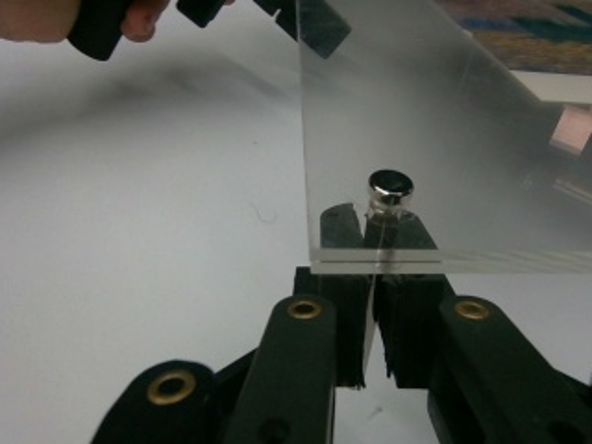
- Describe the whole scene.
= A black jointed gripper with brass-coloured rings at its joints comes in from the bottom, its tips at the edge of a transparent sheet with a shiny silver round-headed fitting. Part of a hand and some black parts are visible at the top left, over a white surface. A multicoloured patterned area is at the top right.
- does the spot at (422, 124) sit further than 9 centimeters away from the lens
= yes
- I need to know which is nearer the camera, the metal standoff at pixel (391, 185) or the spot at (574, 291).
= metal standoff at pixel (391, 185)
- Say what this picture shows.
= A black gripper reaches toward the edge of a clear sheet with a small shiny metal fitting on it, above a plain white surface.
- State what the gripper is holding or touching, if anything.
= Apparently the metal fitting on the clear sheet
